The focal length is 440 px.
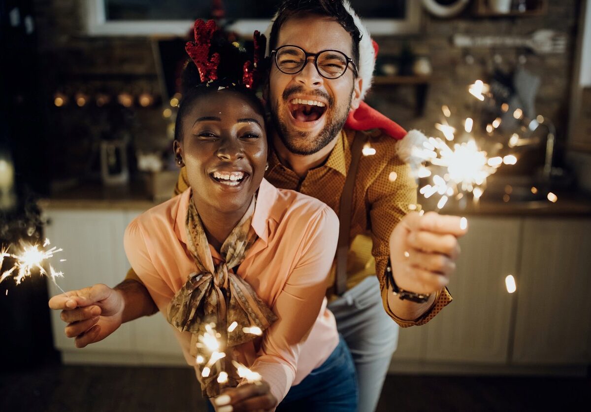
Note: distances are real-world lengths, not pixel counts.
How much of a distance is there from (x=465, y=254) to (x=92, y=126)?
2.41 metres

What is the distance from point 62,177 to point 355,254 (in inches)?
93.1

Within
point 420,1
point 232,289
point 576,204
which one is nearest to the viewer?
point 232,289

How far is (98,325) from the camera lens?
3.02ft

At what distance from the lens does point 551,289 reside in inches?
91.0

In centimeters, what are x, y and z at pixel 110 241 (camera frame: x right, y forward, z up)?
(-99, 236, -19)

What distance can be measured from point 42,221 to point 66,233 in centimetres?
13

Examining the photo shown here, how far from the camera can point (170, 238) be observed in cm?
100

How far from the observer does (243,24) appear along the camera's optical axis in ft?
9.11

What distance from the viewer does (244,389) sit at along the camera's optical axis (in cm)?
77

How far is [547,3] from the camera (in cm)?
266

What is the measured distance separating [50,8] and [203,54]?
8.04ft

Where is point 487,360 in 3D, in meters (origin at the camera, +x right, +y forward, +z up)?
(1.06, 2.42, -0.85)

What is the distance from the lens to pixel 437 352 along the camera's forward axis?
2434 millimetres

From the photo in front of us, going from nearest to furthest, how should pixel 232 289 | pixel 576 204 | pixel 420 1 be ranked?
pixel 232 289
pixel 576 204
pixel 420 1

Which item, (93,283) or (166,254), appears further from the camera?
(93,283)

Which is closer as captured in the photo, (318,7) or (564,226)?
(318,7)

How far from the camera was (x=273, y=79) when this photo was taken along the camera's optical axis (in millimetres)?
1053

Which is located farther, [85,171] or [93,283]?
[85,171]

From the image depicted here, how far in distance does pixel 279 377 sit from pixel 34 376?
215cm

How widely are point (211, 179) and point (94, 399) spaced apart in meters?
1.93

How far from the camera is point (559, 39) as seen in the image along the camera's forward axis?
269 centimetres

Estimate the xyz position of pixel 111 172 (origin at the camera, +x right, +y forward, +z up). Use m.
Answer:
(-1.14, 2.72, 0.21)
